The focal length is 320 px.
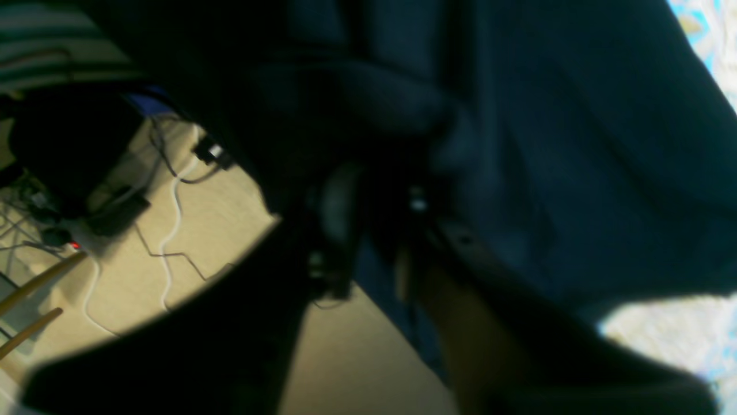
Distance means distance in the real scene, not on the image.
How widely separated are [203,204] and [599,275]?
3.316ft

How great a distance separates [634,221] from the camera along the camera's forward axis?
0.150 metres

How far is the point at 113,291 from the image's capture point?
1.070 metres

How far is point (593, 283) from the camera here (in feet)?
0.521

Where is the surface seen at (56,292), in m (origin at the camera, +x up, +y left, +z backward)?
(-0.292, 1.079, -1.073)

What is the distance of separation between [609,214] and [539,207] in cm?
3.4

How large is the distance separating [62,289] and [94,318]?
14.3cm

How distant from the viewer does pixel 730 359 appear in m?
0.208

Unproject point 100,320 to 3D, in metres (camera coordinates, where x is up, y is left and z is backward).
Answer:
(-0.400, 0.958, -1.113)

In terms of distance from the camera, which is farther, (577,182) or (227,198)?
(227,198)

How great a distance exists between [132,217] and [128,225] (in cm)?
3.2

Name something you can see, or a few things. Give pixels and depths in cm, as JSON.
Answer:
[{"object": "beige floor", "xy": [230, 230], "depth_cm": 98.6}]

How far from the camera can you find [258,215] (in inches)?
38.12

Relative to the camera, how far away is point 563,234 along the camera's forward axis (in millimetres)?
154

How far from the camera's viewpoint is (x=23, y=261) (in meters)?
1.024

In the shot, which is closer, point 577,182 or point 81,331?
point 577,182

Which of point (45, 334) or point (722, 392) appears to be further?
point (45, 334)

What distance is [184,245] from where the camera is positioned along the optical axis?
100.6cm
